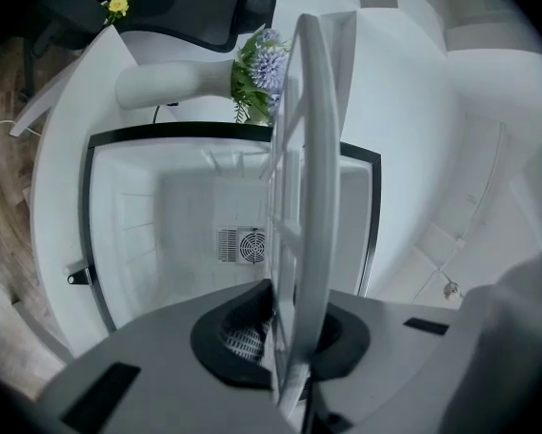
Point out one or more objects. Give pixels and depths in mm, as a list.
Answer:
- round fan vent [251,246]: 364 mm

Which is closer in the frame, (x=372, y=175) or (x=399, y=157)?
(x=372, y=175)

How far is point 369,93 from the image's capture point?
0.493 meters

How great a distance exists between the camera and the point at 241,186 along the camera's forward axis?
34.5cm

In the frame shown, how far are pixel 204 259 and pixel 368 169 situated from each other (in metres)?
0.402

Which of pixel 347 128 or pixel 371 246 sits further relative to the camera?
pixel 347 128

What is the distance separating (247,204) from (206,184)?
0.112 m

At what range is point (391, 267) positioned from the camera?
4.021 ft

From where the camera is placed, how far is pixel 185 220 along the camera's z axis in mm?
328

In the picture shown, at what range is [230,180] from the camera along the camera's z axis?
0.337m

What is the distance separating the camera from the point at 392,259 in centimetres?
118.0

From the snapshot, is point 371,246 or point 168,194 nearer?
point 371,246

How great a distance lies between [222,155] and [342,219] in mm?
214

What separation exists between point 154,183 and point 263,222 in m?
0.278

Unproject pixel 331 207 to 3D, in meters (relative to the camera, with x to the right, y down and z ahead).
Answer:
(0.020, -0.003, 0.045)

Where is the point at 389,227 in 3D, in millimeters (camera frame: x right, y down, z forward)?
(950, 94, 967)

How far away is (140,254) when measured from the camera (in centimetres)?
23.2

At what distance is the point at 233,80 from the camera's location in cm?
16.7
